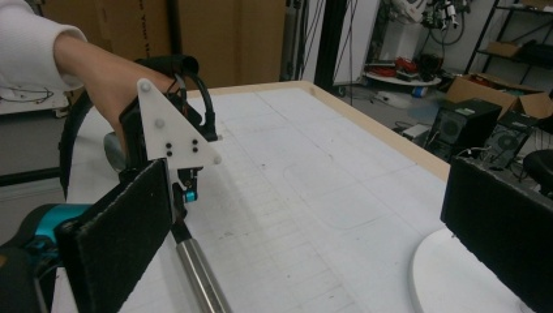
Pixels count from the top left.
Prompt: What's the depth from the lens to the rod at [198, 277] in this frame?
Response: Approximately 25.4 cm.

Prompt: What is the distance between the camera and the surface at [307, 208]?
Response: Approximately 36.8 cm.

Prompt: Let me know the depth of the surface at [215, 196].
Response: Approximately 37.5 cm.

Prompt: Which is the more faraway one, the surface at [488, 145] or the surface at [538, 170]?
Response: The surface at [488, 145].

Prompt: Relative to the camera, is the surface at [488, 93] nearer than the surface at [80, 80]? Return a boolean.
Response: False

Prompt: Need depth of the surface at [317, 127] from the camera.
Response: Approximately 57.0 cm.

